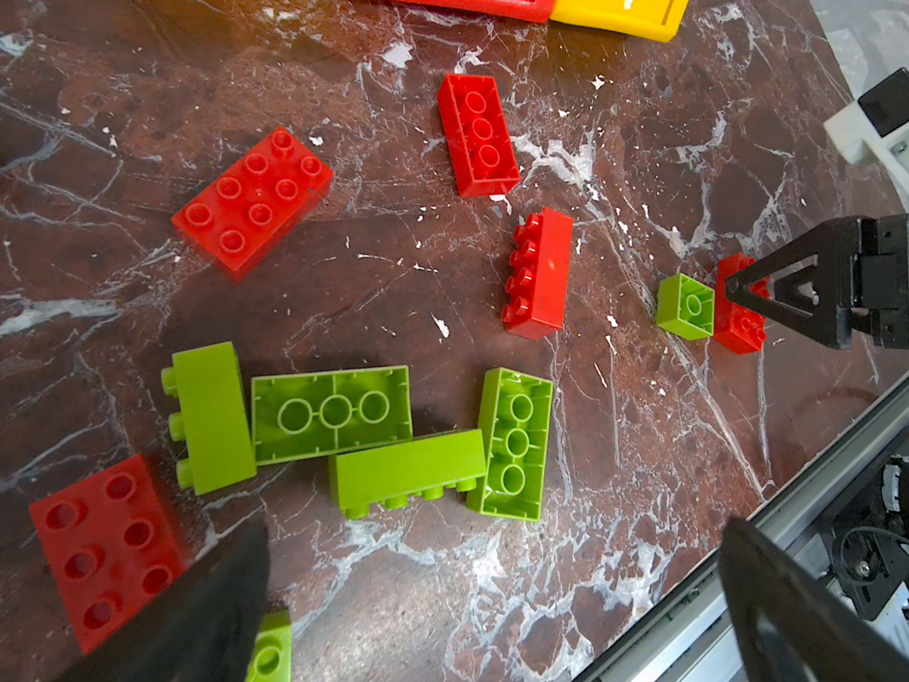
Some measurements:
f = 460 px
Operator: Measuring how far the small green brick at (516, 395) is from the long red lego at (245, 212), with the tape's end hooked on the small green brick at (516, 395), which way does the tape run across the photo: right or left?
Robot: left
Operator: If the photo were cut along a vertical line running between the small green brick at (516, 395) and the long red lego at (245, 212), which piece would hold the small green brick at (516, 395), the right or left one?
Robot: right
